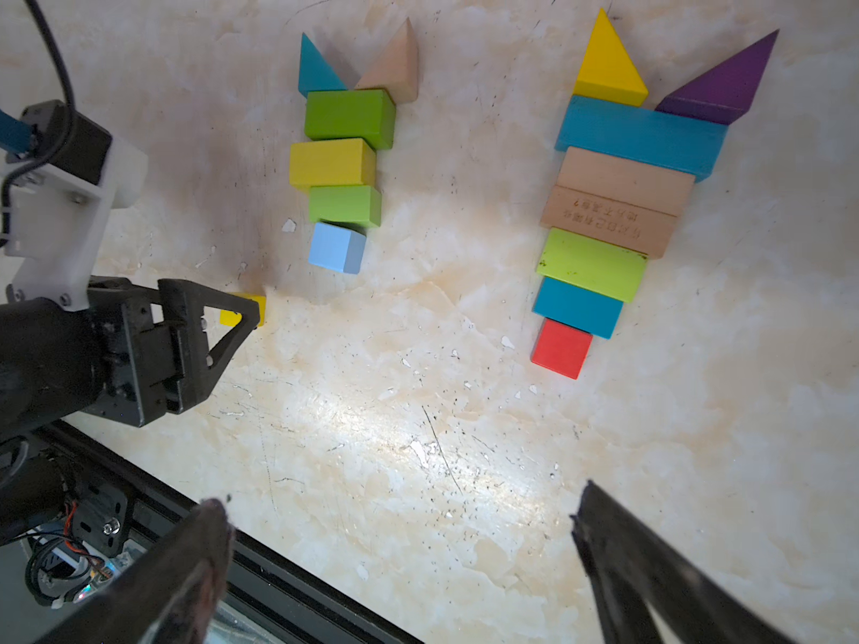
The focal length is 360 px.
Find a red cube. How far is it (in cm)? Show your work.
Position in the image: (563, 343)
Endpoints: (552, 370), (569, 326)
Apparent span = √((569 − 552)² + (370 − 326)²) = 47 px
Actual span ≈ 2.9 cm
Depth = focal length × actual span / apparent span = 360 × 2.9 / 47 = 22.2 cm
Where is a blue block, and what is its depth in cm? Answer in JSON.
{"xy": [664, 139], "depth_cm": 22.0}
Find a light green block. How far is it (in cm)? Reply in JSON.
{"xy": [585, 262], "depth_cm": 23.4}
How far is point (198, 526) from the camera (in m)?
0.09
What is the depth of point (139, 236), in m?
0.36
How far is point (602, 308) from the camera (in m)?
0.23
